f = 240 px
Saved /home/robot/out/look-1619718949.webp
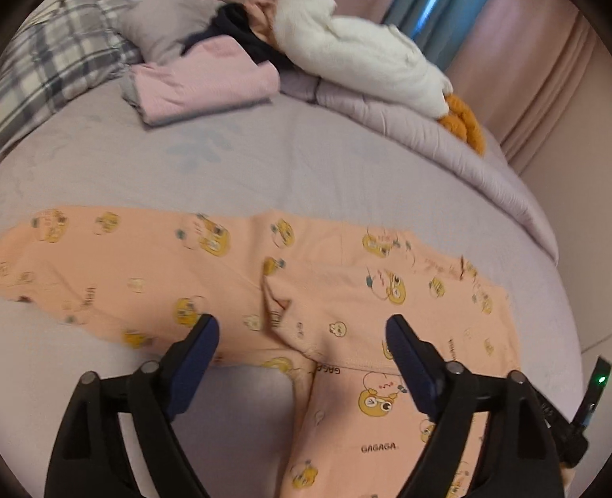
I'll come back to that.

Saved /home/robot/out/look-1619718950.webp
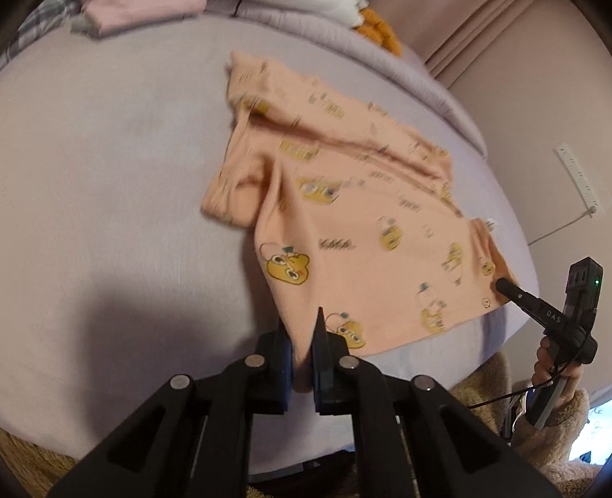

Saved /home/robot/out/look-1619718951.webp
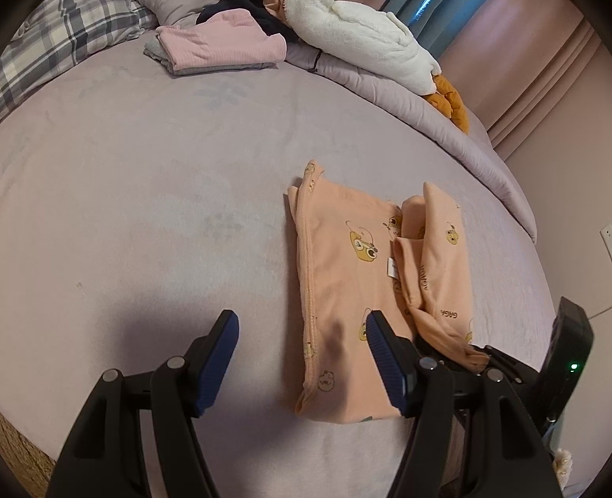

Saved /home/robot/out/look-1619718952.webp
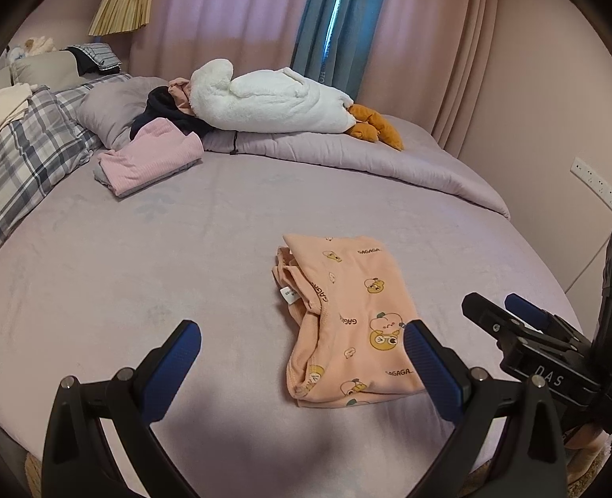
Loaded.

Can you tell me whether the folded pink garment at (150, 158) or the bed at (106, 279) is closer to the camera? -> bed
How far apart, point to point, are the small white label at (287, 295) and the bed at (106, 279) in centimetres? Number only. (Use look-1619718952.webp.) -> 25.6
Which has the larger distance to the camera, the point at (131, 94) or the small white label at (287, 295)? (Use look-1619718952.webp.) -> point at (131, 94)
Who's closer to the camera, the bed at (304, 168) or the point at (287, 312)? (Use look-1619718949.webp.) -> point at (287, 312)
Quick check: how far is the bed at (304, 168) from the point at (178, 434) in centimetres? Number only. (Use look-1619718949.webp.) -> 31.2
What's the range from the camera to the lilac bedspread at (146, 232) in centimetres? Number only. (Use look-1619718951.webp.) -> 15.8
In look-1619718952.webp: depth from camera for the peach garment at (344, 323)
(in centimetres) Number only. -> 24.6
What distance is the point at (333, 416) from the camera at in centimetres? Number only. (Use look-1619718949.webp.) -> 14.2
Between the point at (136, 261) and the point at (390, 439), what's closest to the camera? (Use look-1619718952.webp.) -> point at (390, 439)
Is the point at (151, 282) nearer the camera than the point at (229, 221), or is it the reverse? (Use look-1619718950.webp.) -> point at (151, 282)
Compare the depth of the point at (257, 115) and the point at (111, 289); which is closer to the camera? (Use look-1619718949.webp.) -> point at (111, 289)
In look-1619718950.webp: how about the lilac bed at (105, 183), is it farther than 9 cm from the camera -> Yes.
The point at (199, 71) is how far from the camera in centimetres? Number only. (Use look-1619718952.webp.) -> 49.5
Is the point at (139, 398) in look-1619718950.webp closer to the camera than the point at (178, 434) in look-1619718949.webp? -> Yes.
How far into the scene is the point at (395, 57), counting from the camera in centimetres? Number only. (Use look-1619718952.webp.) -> 104.5
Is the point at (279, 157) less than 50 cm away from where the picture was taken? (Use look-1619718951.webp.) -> Yes.
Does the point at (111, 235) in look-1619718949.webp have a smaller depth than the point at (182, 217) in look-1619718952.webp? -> Yes.
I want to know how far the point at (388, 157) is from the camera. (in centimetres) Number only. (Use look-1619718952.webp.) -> 67.3
